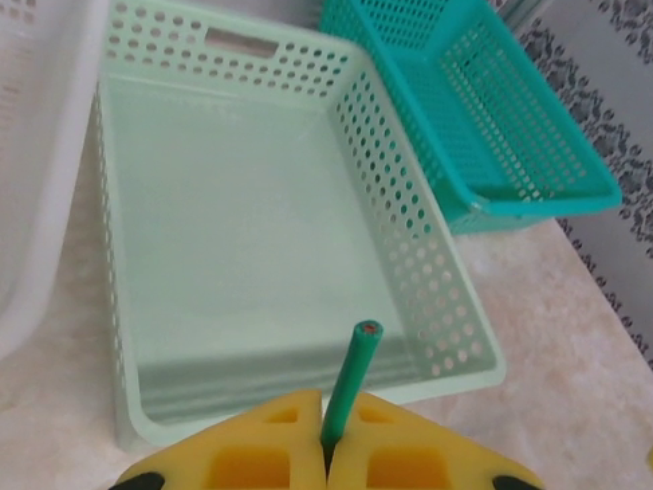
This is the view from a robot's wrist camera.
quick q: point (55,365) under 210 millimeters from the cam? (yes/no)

No

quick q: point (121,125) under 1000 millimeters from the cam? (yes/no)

Yes

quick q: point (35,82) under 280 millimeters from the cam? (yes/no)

No

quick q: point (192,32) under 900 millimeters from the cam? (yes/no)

Yes

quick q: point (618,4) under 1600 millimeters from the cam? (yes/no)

Yes

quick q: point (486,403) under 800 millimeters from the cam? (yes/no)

Yes

